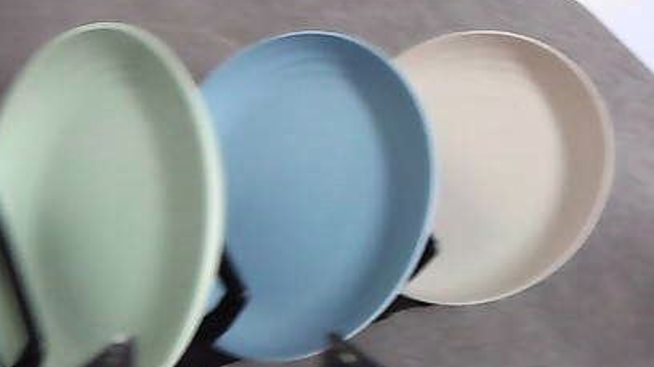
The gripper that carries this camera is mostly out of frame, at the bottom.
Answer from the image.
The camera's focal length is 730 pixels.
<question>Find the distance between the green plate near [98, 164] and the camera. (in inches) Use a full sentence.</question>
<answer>Seen from the camera, the green plate near [98, 164] lies at a depth of 15.9 inches.</answer>
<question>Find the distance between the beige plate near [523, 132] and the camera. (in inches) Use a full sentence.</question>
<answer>Seen from the camera, the beige plate near [523, 132] lies at a depth of 20.5 inches.</answer>
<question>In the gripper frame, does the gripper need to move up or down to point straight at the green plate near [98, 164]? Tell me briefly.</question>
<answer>Shift down.</answer>
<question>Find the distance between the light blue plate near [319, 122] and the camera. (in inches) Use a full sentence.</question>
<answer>Seen from the camera, the light blue plate near [319, 122] lies at a depth of 17.9 inches.</answer>
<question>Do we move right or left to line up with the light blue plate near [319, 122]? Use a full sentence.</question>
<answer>From the hand's current position, the light blue plate near [319, 122] is to the right.</answer>
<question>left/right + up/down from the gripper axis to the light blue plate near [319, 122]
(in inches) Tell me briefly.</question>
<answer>It's 2.2 inches to the right and 1.4 inches down.</answer>
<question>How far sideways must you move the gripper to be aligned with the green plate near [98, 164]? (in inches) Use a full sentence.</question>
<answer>The arm's lateral step to align the jaws with the green plate near [98, 164] is 2.9 inches to the left.</answer>
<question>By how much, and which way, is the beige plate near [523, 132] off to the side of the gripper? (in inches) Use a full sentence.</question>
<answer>Compared with the fingertips, the beige plate near [523, 132] sits off to the side by 8.2 inches to the right.</answer>
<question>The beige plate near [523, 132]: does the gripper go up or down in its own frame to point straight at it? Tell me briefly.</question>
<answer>Go down.</answer>
